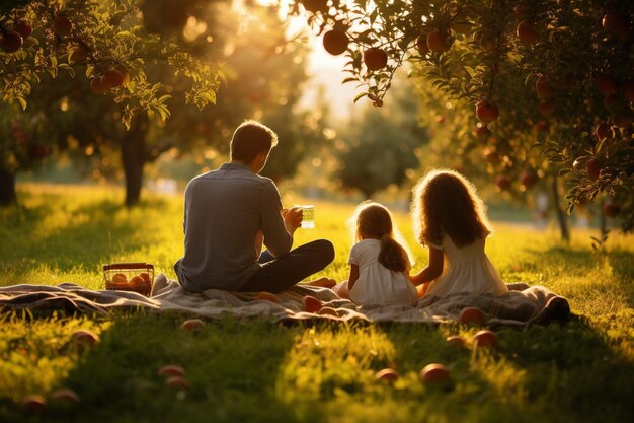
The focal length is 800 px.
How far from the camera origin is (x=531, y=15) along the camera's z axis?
600cm

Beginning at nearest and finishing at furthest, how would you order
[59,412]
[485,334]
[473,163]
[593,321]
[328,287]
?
[59,412], [485,334], [593,321], [328,287], [473,163]

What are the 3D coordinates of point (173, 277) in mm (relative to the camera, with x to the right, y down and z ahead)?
(-1566, 720, 8711)

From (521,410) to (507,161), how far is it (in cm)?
732

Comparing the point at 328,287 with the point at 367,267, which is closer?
the point at 367,267

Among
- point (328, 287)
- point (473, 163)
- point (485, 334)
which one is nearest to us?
point (485, 334)

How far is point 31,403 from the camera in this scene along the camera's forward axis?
3650mm

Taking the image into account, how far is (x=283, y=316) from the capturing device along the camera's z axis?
559cm

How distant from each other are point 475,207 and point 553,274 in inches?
128

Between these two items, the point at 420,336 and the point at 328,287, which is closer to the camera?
the point at 420,336

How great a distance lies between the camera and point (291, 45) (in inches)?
794

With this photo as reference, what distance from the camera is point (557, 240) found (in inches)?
577

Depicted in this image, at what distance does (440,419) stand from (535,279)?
5.67 m

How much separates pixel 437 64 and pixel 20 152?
11015mm

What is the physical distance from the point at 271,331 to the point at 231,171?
168 centimetres

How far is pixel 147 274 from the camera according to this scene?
22.6 feet

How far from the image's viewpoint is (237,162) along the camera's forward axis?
6566 mm

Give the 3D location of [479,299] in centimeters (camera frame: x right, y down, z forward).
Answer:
(126, 68, 616)

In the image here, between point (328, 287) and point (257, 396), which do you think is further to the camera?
point (328, 287)

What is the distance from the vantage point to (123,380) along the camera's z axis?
164 inches

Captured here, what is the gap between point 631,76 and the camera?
6016mm

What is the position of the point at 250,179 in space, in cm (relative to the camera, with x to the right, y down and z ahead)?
(-53, -26, 636)

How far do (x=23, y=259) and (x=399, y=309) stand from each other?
539cm
